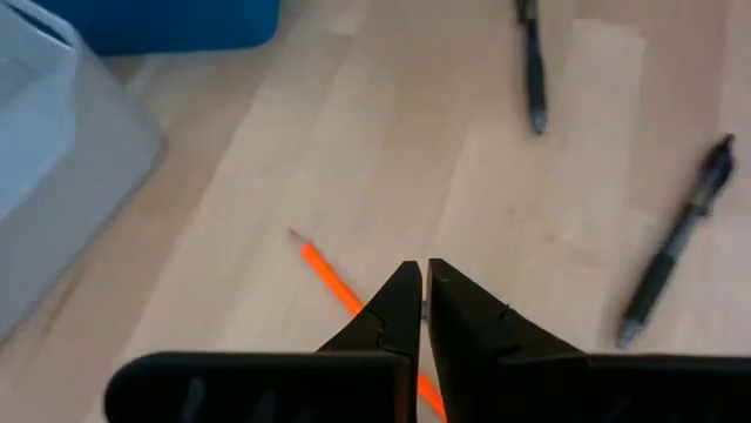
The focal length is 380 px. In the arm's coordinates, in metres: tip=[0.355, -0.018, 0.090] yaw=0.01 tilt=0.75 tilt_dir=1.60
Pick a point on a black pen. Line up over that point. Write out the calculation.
Black pen: at (718, 162)
Where the gripper would land: (403, 323)
Offset right in the image ≈ 0.178 m
Offset up in the image ≈ 0.083 m
Image right, in the arm's axes = (cos(yaw), sin(yaw)) = (cos(0.01), sin(0.01)) = (1.000, 0.010)
Image up, in the arm's axes = (-sin(yaw), cos(yaw)) = (-0.010, 1.000)
Move = offset right · image right + offset up · image up = 0.178 · (1.000, 0.010) + 0.083 · (-0.010, 1.000) = (0.177, 0.085) m
Target = tip + move = (0.355, -0.018) + (0.177, 0.085) = (0.532, 0.067) m
Length of the move = √(0.177² + 0.085²) = 0.196 m
Lined up before the move (within 0.02 m)? 0.196 ≥ 0.02, so no
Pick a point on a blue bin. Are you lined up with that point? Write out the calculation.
Blue bin: at (126, 27)
Where the gripper would land: (403, 323)
Offset right in the image ≈ -0.180 m
Offset up in the image ≈ 0.188 m
Image right, in the arm's axes = (cos(yaw), sin(yaw)) = (cos(0.01), sin(0.01)) = (1.000, 0.010)
Image up, in the arm's axes = (-sin(yaw), cos(yaw)) = (-0.010, 1.000)
Move = offset right · image right + offset up · image up = -0.180 · (1.000, 0.010) + 0.188 · (-0.010, 1.000) = (-0.182, 0.186) m
Target = tip + move = (0.355, -0.018) + (-0.182, 0.186) = (0.173, 0.168) m
Length of the move = √((-0.182)² + 0.186²) = 0.260 m
Lined up (within 0.02 m)? 0.260 ≥ 0.02, so no
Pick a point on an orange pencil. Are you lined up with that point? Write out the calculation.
Orange pencil: at (313, 259)
Where the gripper would land: (403, 323)
Offset right in the image ≈ -0.050 m
Offset up in the image ≈ 0.034 m
Image right, in the arm's axes = (cos(yaw), sin(yaw)) = (cos(0.01), sin(0.01)) = (1.000, 0.010)
Image up, in the arm's axes = (-sin(yaw), cos(yaw)) = (-0.010, 1.000)
Move = offset right · image right + offset up · image up = -0.050 · (1.000, 0.010) + 0.034 · (-0.010, 1.000) = (-0.050, 0.034) m
Target = tip + move = (0.355, -0.018) + (-0.050, 0.034) = (0.305, 0.016) m
Length of the move = √((-0.050)² + 0.034²) = 0.060 m
Lined up (within 0.02 m)? 0.060 ≥ 0.02, so no
